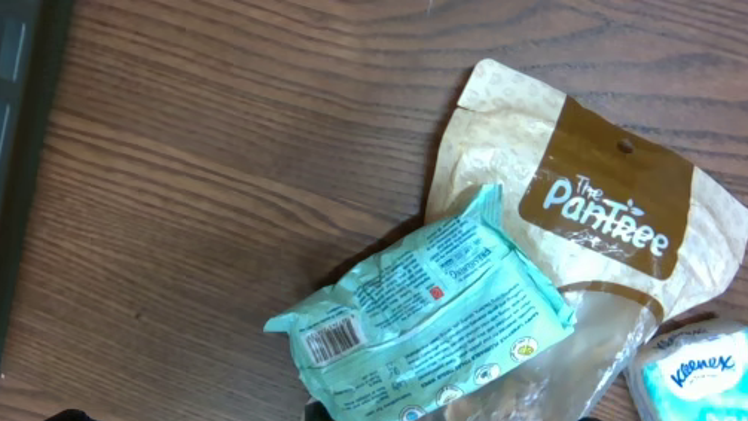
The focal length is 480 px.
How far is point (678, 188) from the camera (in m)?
0.215
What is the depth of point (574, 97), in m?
0.236
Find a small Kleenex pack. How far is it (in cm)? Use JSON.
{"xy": [701, 391], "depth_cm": 22.1}
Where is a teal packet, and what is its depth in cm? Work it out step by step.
Position in the image: (445, 310)
Opposite edges: (311, 394), (527, 260)
Span in the image = √((527 - 311)² + (394 - 260)²) = 254 px
Actual span ≈ 11.5 cm
Distance = focal length · actual span / span in the image = 480 · 11.5 / 254 = 21.7 cm
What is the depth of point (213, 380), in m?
0.279
